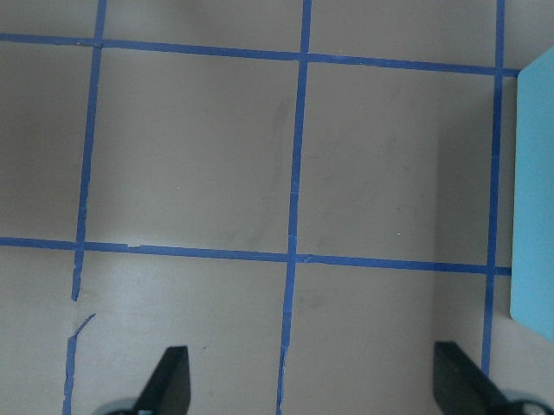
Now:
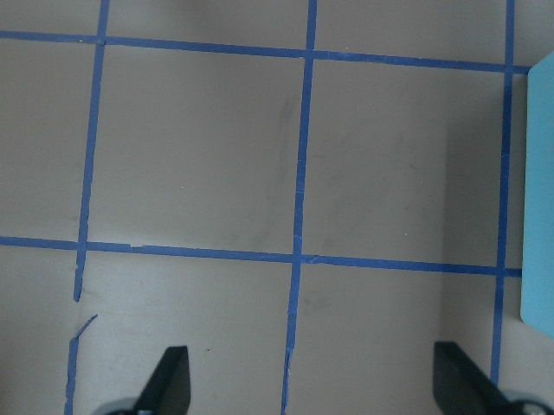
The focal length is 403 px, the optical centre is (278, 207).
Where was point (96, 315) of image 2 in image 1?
[94, 314]
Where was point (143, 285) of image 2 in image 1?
[140, 285]
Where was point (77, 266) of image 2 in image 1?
[75, 266]
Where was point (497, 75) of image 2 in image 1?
[487, 78]
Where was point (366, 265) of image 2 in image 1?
[360, 264]
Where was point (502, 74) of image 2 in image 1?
[492, 77]
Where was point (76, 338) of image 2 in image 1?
[74, 337]
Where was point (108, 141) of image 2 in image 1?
[105, 142]
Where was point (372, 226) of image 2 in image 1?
[365, 226]
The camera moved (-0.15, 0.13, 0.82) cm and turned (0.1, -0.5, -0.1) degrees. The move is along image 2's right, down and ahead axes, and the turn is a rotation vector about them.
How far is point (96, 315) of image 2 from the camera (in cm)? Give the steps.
Same point in image 1: (94, 314)
Lens distortion: small
Without the rotation = (94, 314) rotated by (-0.1, 0.5, 0.1) degrees = (98, 314)
Parallax in x = 98 - 96 = 2 px, too small to triangulate
Depth by eye: about 45.9 cm
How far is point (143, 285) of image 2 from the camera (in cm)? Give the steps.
Same point in image 1: (140, 285)
Lens distortion: small
Without the rotation = (140, 285) rotated by (-0.1, 0.5, 0.1) degrees = (144, 285)
Parallax in x = 144 - 143 = 1 px, too small to triangulate
Depth by eye: about 46.1 cm
